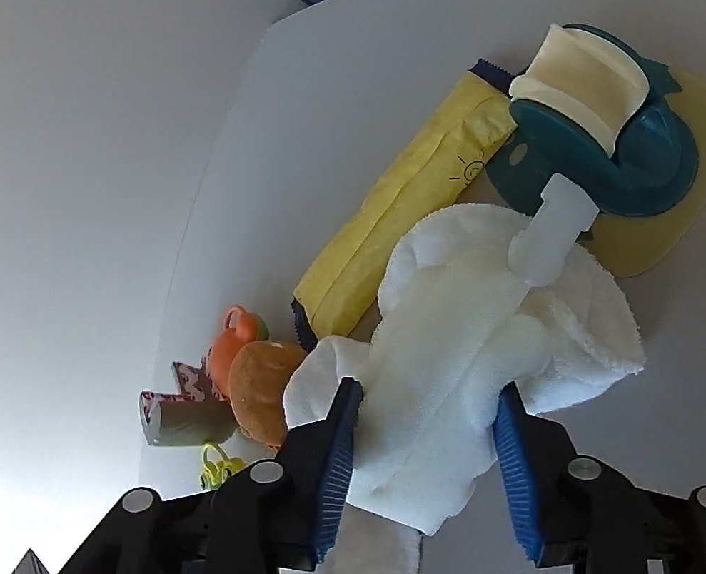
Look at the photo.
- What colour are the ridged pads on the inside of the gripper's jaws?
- Blue
- I need the actual distance from the white cloth at (x=462, y=370) to the spot at (x=698, y=185), not the on-screen one. (in millimetres)
- 97 mm
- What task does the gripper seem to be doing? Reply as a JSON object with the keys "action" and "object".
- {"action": "grasping", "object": "white cloth"}
- Camera distance of the spot at (x=698, y=185) in millimetres?
- 104 mm
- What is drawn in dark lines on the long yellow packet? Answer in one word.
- Sun
